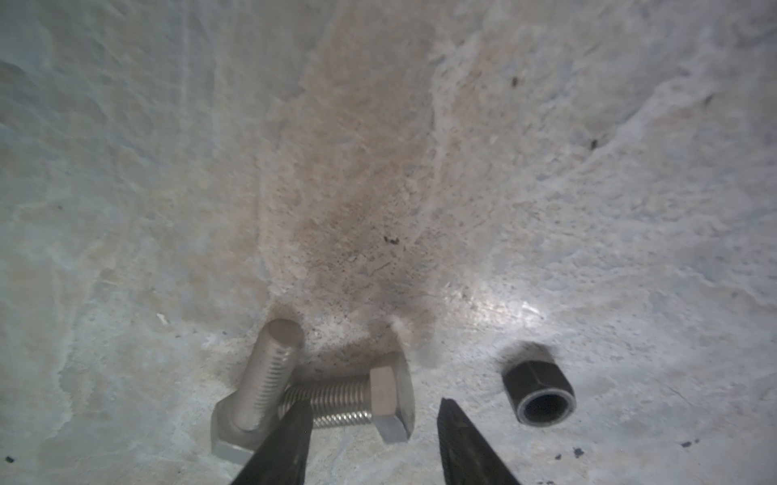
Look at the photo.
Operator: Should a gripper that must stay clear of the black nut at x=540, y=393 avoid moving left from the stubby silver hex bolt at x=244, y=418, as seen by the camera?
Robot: No
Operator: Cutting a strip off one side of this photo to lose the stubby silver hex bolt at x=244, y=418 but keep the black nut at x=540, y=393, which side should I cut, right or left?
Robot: Left
